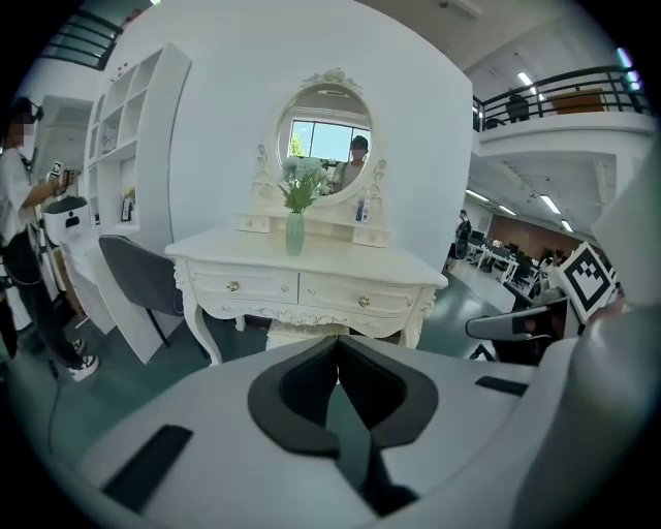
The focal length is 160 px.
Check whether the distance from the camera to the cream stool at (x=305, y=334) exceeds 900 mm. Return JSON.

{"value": false}

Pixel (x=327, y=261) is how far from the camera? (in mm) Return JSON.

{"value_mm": 468}

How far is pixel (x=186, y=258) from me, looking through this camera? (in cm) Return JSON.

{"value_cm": 39.6}

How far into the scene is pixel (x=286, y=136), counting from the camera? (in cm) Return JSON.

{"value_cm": 62.4}

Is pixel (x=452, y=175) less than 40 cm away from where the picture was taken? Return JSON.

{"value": false}

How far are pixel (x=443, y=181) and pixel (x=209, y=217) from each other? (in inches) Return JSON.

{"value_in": 53.8}

